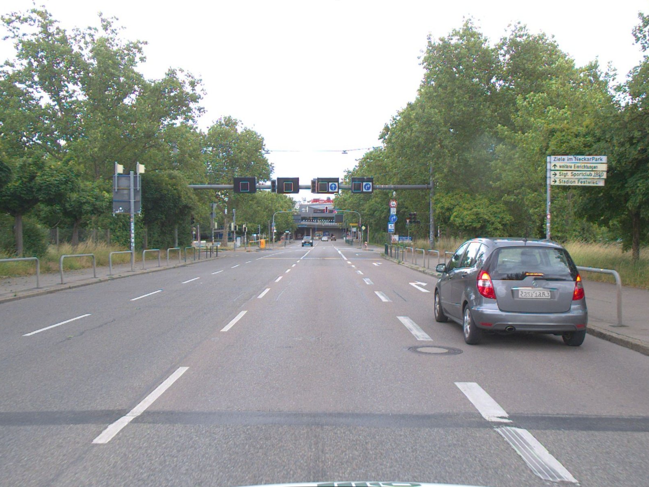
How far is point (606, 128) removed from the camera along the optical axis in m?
18.2

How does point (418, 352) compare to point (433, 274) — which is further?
point (433, 274)

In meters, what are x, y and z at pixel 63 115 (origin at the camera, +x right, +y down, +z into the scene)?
(-16.49, -7.70, 41.60)

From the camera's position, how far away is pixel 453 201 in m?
44.9

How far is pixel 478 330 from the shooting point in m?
9.35

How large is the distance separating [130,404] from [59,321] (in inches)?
279

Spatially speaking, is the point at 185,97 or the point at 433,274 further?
the point at 185,97

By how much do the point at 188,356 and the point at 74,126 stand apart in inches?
1373

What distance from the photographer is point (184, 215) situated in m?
50.8

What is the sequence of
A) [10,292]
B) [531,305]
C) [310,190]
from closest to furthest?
[531,305] < [10,292] < [310,190]

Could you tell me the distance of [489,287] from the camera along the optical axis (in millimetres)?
9000

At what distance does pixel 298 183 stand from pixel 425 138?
11.7 m

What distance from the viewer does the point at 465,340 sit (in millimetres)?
9950

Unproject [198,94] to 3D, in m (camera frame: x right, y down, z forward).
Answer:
(-8.00, -9.02, 41.72)

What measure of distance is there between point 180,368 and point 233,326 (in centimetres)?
362

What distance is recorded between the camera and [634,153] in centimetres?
1730

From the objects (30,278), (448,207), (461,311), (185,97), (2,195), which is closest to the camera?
(461,311)

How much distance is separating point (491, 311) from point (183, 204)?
43.2 metres

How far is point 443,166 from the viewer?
4490 cm

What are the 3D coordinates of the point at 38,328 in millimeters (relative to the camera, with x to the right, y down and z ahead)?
(-4920, 1400, 11353)

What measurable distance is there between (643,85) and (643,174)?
3479mm

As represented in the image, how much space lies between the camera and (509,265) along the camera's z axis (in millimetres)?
8987

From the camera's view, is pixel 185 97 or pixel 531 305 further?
pixel 185 97
